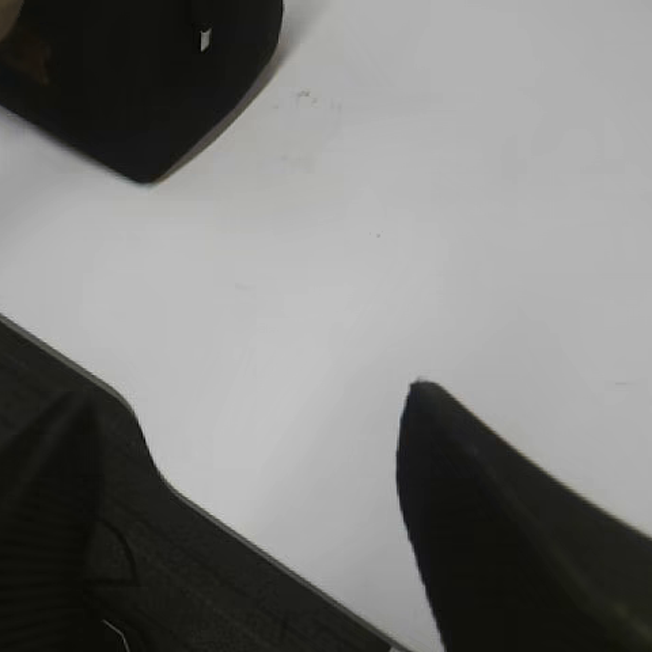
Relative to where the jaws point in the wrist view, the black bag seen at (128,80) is three centimetres up.
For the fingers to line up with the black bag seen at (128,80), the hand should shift six centimetres to the left.
